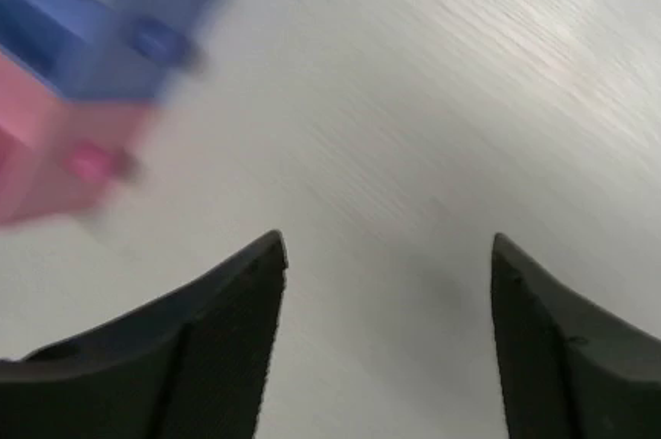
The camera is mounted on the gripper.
Along the camera's viewing axis, the trays at pixel (61, 19) is 0.342 m out.
Relative to the end effector, the trays at pixel (61, 19) falls on the left.
